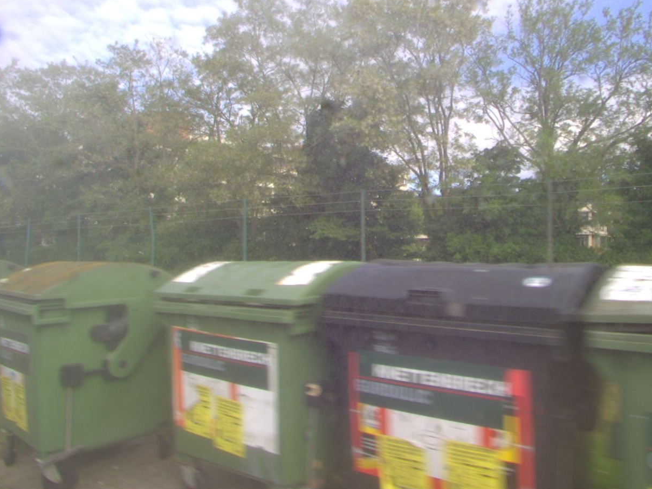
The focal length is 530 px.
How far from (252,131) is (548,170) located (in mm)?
11154

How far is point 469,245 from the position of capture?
64.2 feet

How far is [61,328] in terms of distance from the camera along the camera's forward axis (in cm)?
355

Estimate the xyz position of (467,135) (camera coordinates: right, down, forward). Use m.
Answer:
(5.84, -4.35, 21.34)

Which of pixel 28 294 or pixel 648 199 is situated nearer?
pixel 28 294

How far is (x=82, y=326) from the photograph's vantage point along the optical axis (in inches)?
142

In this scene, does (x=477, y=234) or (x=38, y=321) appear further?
(x=477, y=234)

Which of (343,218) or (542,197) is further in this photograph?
(343,218)

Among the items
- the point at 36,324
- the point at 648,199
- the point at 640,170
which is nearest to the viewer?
the point at 36,324

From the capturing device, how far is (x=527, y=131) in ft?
60.2

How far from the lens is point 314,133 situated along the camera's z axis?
2569 cm

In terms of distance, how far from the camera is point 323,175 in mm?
24229

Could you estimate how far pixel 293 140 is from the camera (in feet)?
70.6

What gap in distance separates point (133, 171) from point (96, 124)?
16.3ft

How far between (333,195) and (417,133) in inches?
201

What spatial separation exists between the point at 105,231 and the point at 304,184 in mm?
16202

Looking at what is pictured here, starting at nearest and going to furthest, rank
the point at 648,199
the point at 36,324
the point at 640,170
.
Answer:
the point at 36,324
the point at 648,199
the point at 640,170

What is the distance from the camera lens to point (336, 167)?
24.3m

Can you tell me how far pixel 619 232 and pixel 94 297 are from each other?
18.3m

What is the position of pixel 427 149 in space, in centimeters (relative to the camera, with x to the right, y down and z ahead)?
(402, -361, 2057)

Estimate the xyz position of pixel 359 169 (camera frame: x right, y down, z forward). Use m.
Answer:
(1.53, -3.24, 23.63)

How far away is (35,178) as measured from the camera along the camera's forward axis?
39.4 meters

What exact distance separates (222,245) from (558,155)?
2030 cm
